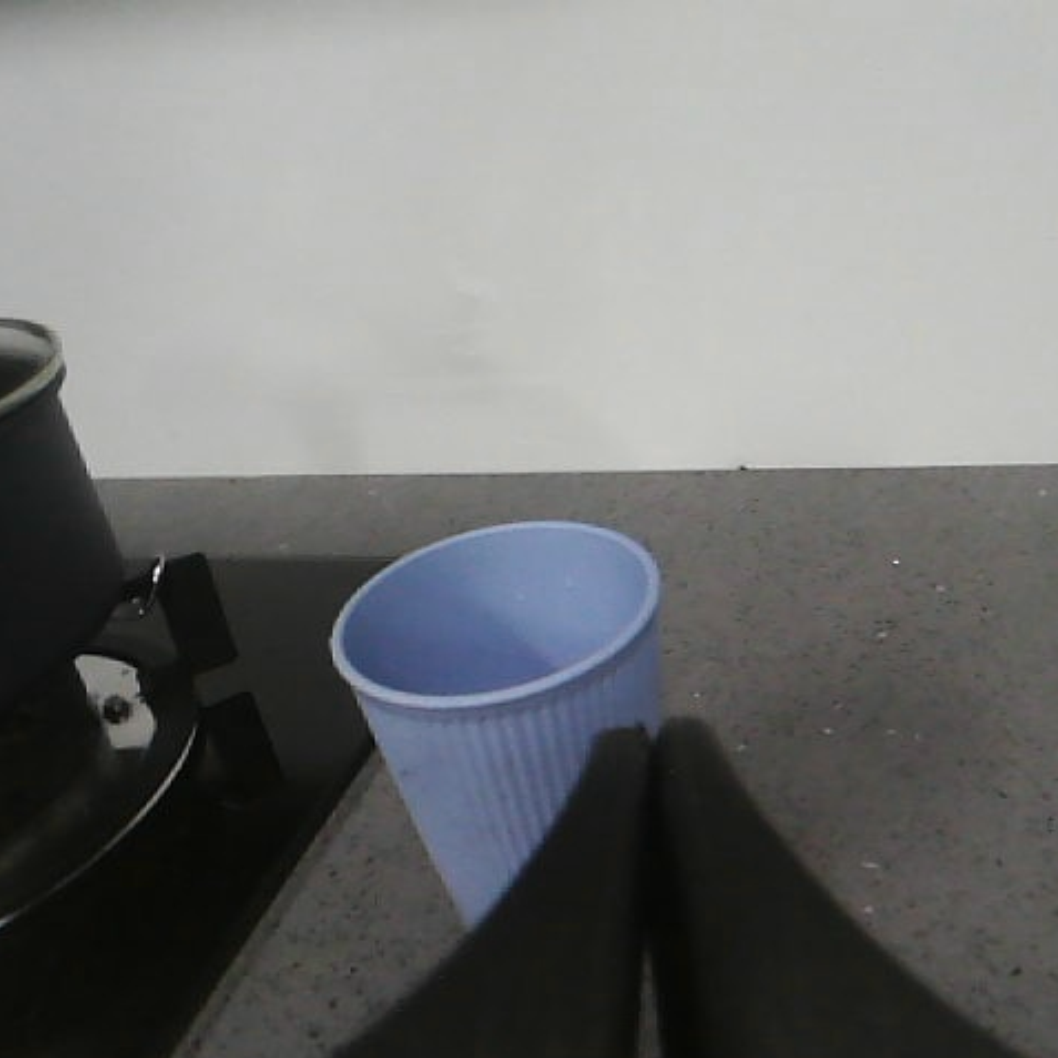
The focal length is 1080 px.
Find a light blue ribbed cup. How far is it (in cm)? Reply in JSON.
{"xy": [502, 644], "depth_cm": 31.7}
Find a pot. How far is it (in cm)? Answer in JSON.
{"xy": [34, 575], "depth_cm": 33.7}
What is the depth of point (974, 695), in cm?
38.1
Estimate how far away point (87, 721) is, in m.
0.40
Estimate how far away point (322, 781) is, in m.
0.38
